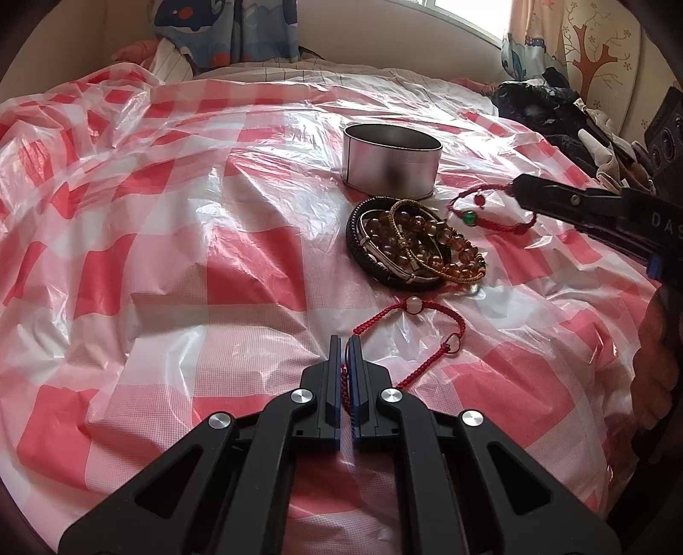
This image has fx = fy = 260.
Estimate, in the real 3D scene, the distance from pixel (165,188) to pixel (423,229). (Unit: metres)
About 0.21 metres, straight-line.
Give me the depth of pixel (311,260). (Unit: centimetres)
Close to 15 centimetres.
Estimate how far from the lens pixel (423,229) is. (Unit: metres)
That's 0.18 metres.
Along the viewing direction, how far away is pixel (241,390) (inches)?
It's 4 inches away.
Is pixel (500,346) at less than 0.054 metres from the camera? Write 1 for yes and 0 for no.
0
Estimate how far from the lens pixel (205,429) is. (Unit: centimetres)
The camera is 6 centimetres from pixel (205,429).
